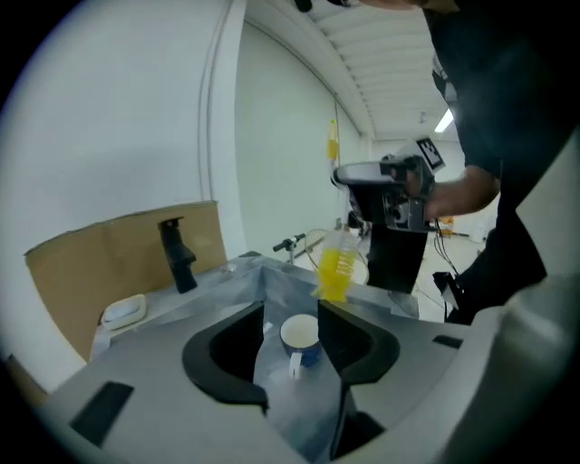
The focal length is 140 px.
Input: camera distance: the spot at pixel <286, 118> less than the spot at pixel <313, 188>? Reply YES or NO.
Output: YES
Input: How far is the spot at pixel <321, 213> from me, looking through this camera? Answer in m. Reply in plain English.
Output: The picture puts the spot at pixel <321, 213> at a depth of 1.62 m.
Input: What's the distance to the spot at pixel <399, 213> from the camera position? Answer in m. Reply in plain English.
Output: The spot at pixel <399, 213> lies at roughly 0.19 m from the camera.
Input: What's the depth of the spot at pixel <367, 115> in this frame? Answer in m. Reply in plain English.
Output: Seen from the camera, the spot at pixel <367, 115> lies at a depth of 2.47 m.
Input: Can you tell me which is farther away, the spot at pixel <402, 139> or the spot at pixel <381, 199>? Reply in plain English.
Output: When the spot at pixel <402, 139> and the spot at pixel <381, 199> are compared by camera distance, the farther is the spot at pixel <402, 139>.
Input: Length of the straight line joining the spot at pixel <286, 118> and the spot at pixel <402, 139>? Answer in m. Reply in plain English.
Output: The straight-line distance between the spot at pixel <286, 118> and the spot at pixel <402, 139> is 4.79 m.
